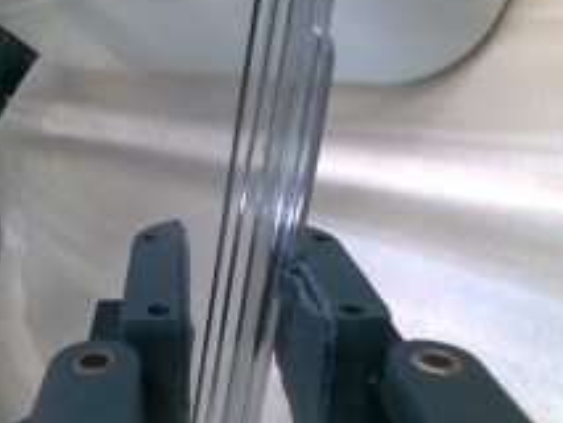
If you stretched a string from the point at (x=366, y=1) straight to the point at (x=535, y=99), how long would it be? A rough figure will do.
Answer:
2 inches.
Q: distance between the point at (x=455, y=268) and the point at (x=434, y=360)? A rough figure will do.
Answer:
3 inches.
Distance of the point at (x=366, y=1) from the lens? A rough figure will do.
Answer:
6 inches.
